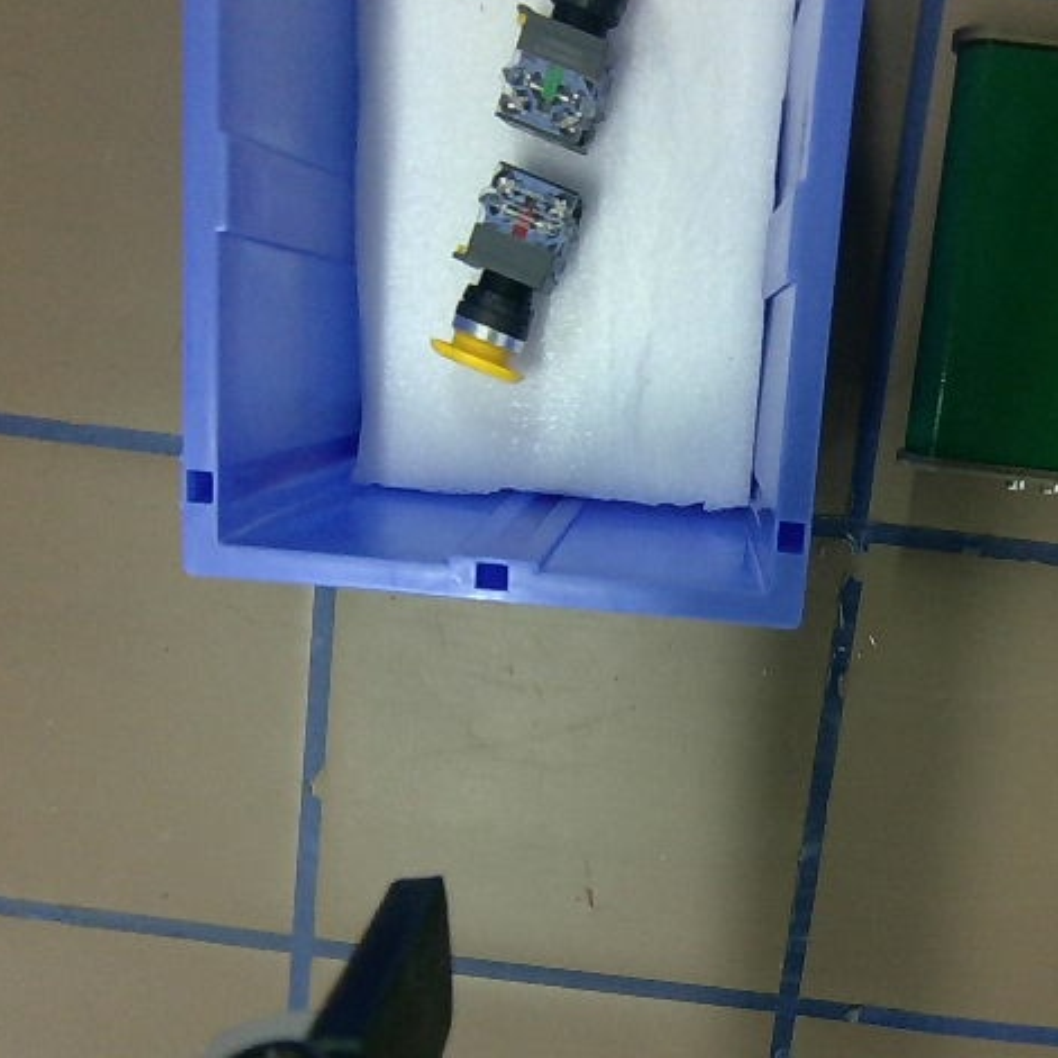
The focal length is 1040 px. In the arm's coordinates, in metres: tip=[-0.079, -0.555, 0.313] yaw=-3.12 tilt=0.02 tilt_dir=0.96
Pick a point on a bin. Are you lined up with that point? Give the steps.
Bin: at (268, 320)
Where the gripper would land: (726, 630)
Gap right in the picture ~ -0.156 m
Gap up in the picture ~ 0.104 m
Picture right, in the arm's axes = (cos(yaw), sin(yaw)) = (cos(-3.12), sin(-3.12)) = (-1.000, -0.022)
Picture up, in the arm's axes = (-sin(yaw), cos(yaw)) = (0.022, -1.000)
Move = gap right * picture right + gap up * picture up = -0.156 * (-1.000, -0.022) + 0.104 * (0.022, -1.000) = (0.158, -0.101) m
Goal = tip + move = (-0.079, -0.555) + (0.158, -0.101) = (0.079, -0.656) m
Length of the move = sqrt(0.158**2 + (-0.101)**2) = 0.188 m
Lined up (within 0.02 m)? 0.188 >= 0.02, so no
